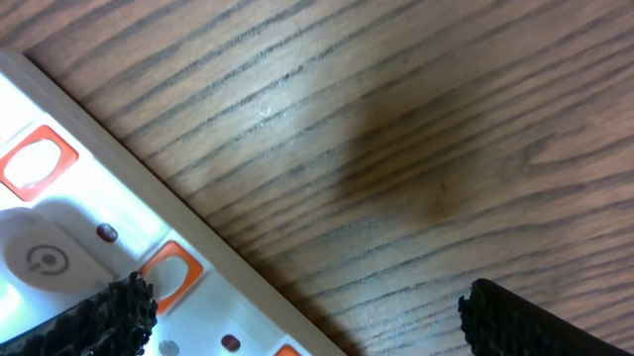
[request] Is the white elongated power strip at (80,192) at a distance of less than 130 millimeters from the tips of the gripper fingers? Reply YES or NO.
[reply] YES
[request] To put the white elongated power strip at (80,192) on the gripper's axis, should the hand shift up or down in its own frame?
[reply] up
